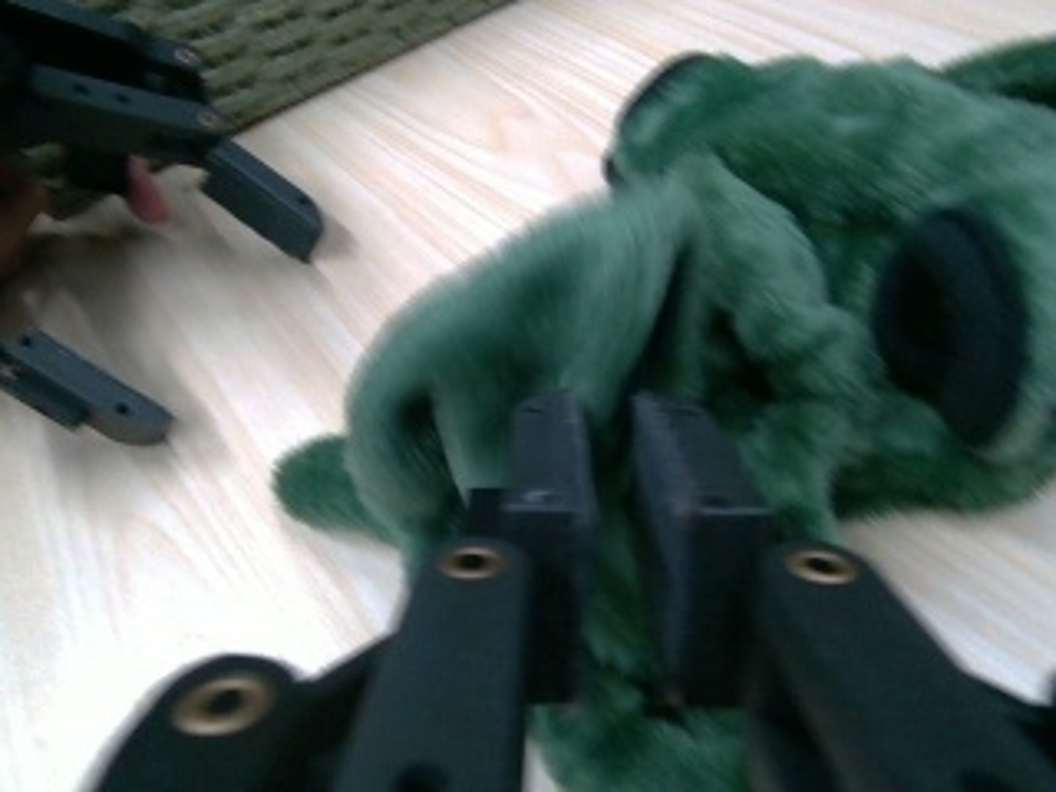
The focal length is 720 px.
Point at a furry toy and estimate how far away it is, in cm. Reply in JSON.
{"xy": [895, 255], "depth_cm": 12.9}
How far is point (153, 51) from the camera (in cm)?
22.3
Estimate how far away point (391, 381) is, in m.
0.111
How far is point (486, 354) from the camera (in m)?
0.108
